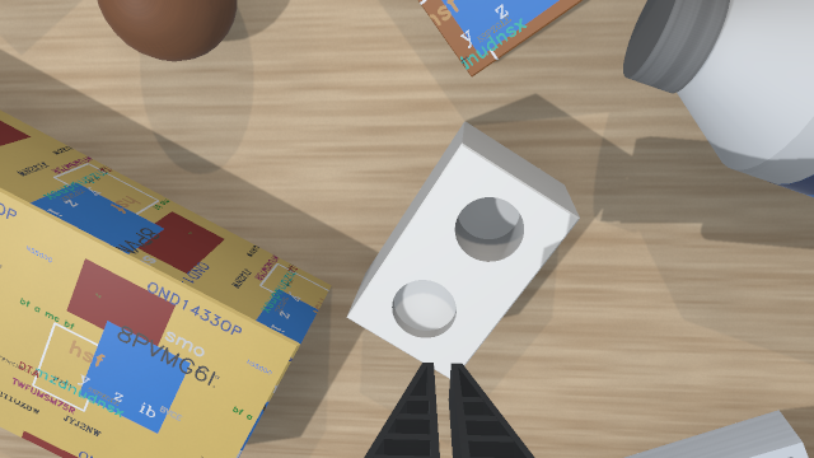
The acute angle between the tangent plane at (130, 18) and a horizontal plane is 23°.
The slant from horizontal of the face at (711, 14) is 22°.
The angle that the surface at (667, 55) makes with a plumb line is 64°.
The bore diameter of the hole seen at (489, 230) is 2 centimeters.
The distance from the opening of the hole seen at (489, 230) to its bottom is 2 centimeters.
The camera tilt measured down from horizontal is 69°.
